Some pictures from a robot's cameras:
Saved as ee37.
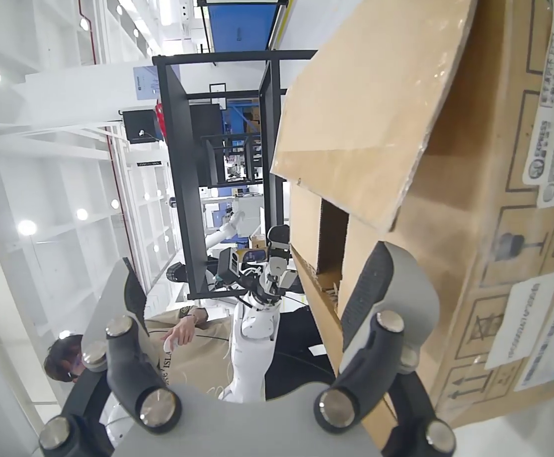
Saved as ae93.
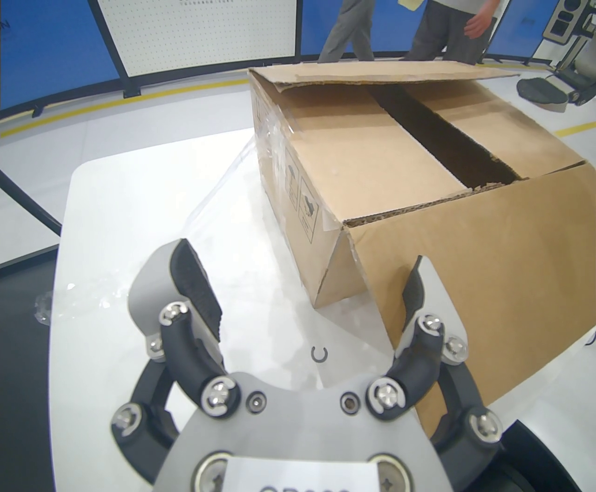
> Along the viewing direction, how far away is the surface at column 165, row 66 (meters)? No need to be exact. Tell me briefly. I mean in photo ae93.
About 1.7 m from the camera.
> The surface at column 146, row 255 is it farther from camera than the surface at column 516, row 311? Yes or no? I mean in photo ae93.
Yes
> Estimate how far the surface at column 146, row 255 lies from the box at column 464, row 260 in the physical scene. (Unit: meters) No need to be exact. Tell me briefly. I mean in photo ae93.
Somewhere around 0.3 m.
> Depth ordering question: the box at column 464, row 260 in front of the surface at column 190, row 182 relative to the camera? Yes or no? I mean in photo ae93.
Yes
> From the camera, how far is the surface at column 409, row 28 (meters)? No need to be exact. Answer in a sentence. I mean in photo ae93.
Its depth is about 2.3 m.
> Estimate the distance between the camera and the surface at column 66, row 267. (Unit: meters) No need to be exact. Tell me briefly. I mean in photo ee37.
Looks like 4.1 m.
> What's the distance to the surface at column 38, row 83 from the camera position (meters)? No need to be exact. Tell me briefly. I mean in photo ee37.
Depth: 3.1 m.
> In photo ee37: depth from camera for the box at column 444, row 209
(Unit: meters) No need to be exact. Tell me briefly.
Looks like 0.1 m.
